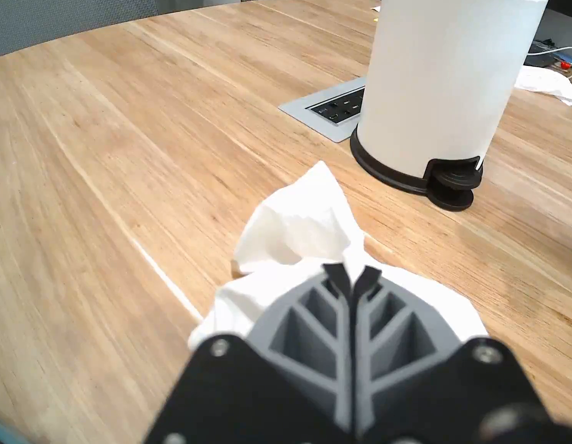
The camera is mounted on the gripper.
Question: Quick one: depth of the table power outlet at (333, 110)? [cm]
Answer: 55.0 centimeters.

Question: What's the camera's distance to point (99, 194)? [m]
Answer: Looks like 0.398 meters.

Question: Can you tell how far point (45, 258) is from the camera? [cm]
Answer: I'd estimate 33.6 centimeters.

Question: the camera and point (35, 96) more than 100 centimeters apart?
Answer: no

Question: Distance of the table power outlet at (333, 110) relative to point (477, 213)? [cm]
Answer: Around 26.5 centimeters.

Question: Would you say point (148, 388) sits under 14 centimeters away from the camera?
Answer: no

